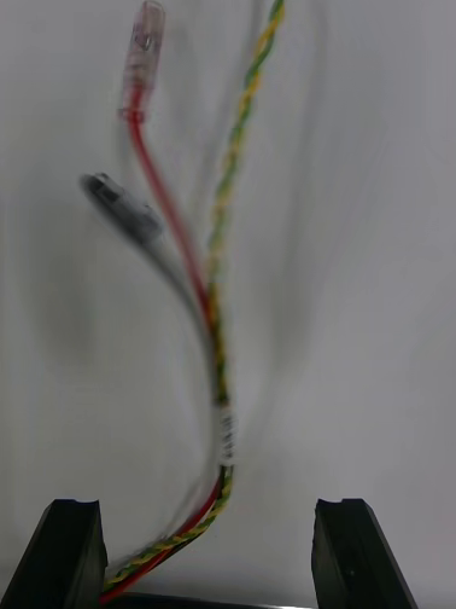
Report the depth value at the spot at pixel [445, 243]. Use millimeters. It's 114 millimeters away.
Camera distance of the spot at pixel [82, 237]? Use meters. 0.111 meters from the camera.
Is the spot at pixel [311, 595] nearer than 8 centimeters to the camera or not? no
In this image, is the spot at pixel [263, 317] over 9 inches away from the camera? no
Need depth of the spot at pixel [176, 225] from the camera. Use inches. It's 4.3 inches away.
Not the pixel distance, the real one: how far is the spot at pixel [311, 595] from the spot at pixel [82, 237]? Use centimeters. 14.1 centimeters or so.
